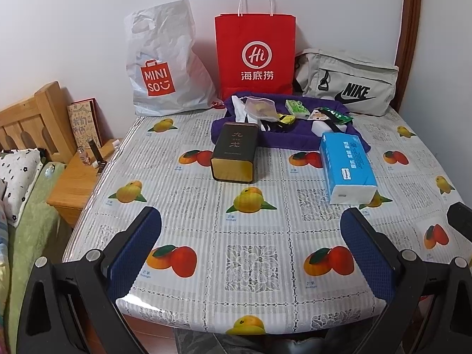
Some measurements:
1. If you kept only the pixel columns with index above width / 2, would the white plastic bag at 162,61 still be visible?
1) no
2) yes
1
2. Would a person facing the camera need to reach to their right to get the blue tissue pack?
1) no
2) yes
1
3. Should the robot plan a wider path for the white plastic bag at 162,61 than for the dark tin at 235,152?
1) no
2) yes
2
